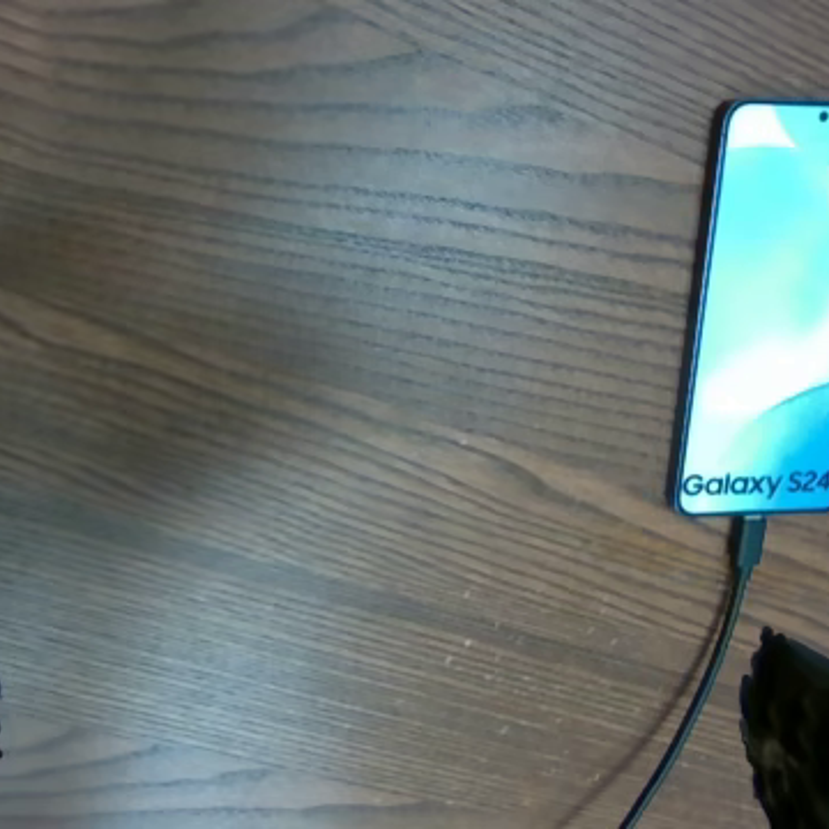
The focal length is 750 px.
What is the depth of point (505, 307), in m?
0.28
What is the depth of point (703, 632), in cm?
32.6
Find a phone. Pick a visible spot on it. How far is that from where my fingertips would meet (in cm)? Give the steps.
Where the fingertips would meet: pixel (342, 680), depth ≈ 9.5 cm
Phone: pixel (811, 171), depth ≈ 27.0 cm
Ahead = object depth - fingertip depth = 27.0 - 9.5 = 17.5 cm
Right of the fingertips ≈ 16.9 cm
Down from the fingertips ≈ -12.3 cm
Distance = sqrt(ahead^2 + right^2 + down^2) = sqrt(17.5^2 + 16.9^2 + (-12.3)^2) = 27.3 cm
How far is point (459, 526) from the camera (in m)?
0.30
